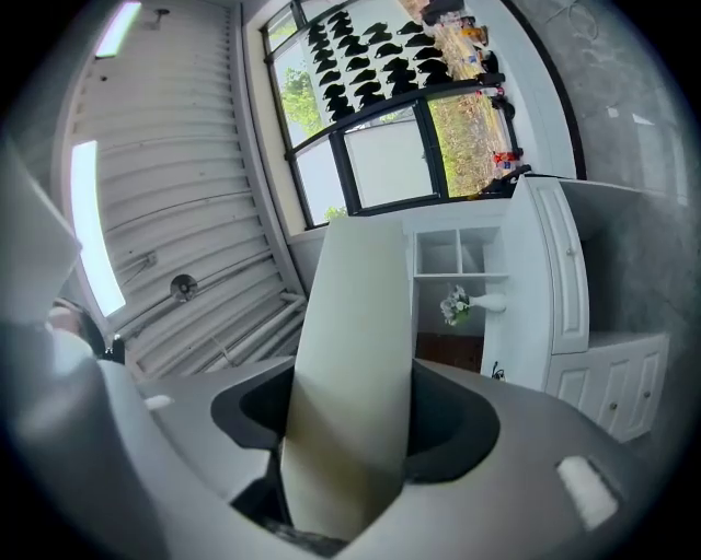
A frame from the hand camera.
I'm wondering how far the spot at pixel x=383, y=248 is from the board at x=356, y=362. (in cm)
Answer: Best guess: 7.5 centimetres.
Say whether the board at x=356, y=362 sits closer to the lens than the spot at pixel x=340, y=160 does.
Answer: yep
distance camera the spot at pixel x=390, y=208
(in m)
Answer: 1.362 metres, roughly.
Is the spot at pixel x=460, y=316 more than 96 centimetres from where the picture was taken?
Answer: nope
